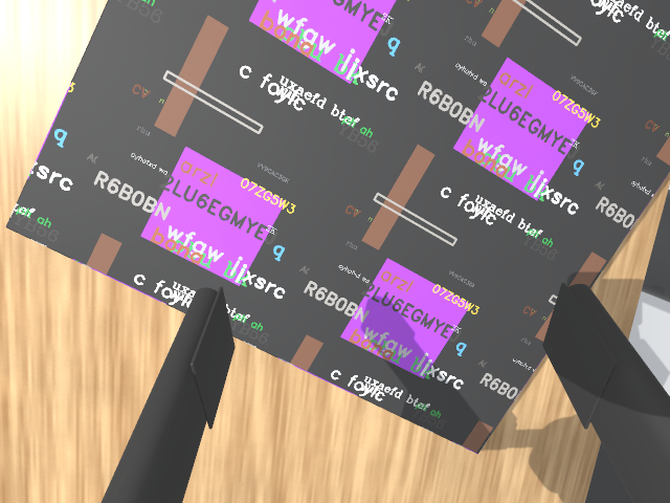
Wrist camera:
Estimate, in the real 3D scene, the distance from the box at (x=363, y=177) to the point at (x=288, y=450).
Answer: 19.5 cm
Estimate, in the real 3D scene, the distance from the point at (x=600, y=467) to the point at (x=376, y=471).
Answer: 103.9 cm
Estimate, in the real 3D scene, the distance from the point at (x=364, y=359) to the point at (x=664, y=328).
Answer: 63.0 cm
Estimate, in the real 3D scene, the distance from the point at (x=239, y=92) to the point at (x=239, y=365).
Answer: 16.7 cm
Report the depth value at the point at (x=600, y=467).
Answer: 107.0 cm
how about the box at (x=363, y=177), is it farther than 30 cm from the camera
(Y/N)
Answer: N
